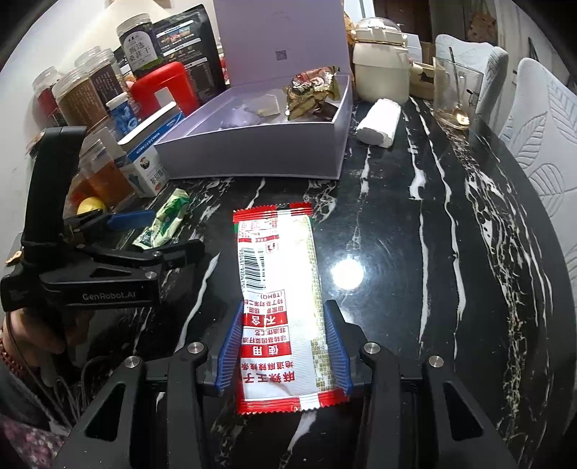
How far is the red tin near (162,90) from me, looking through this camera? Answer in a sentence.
Seen from the camera, the red tin near (162,90) lies at a depth of 8.9 inches.
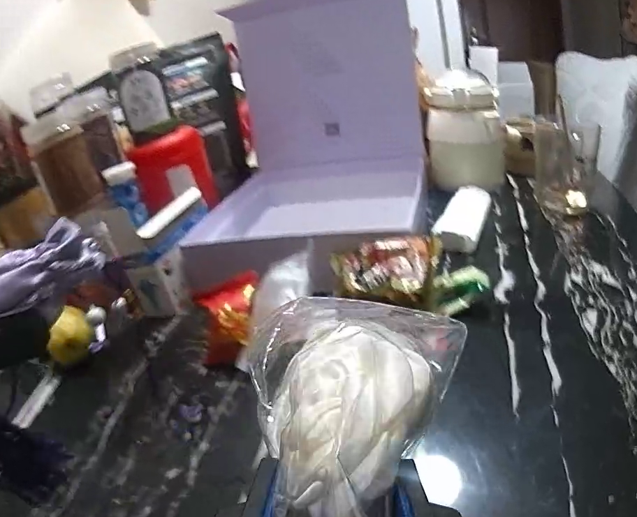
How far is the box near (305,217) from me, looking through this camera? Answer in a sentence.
Seen from the camera, the box near (305,217) lies at a depth of 21.5 inches.
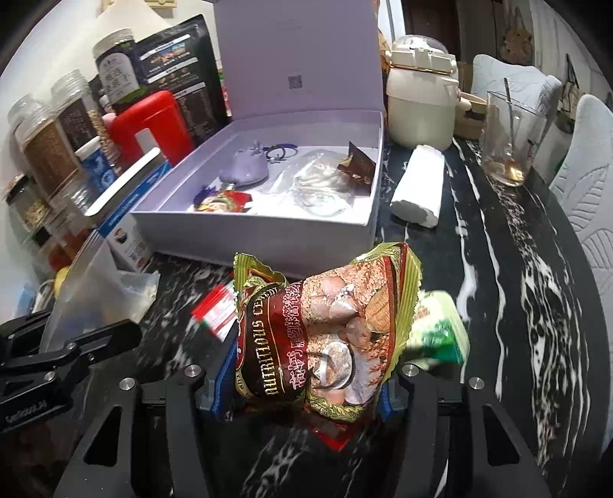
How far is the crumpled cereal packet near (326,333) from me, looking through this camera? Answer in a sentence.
Seen from the camera, the crumpled cereal packet near (326,333) lies at a depth of 3.2 inches.
